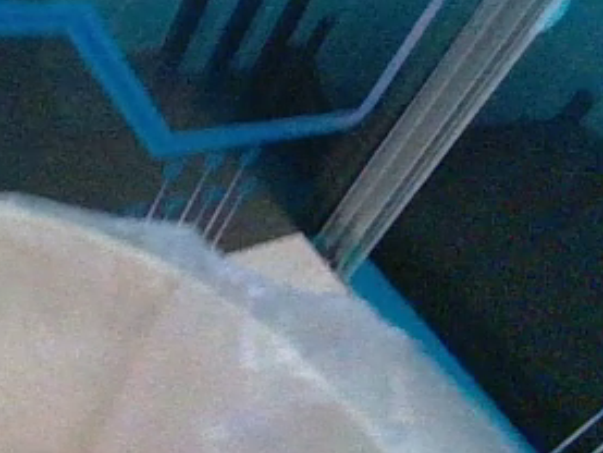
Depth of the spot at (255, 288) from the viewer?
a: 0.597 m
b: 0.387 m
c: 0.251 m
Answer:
c: 0.251 m
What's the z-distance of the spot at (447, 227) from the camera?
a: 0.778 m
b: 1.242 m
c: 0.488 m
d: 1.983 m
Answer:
a: 0.778 m
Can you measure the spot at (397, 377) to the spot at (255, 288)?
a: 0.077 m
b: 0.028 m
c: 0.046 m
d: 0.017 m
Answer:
c: 0.046 m
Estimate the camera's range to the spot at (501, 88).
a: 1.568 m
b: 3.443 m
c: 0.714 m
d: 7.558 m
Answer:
c: 0.714 m
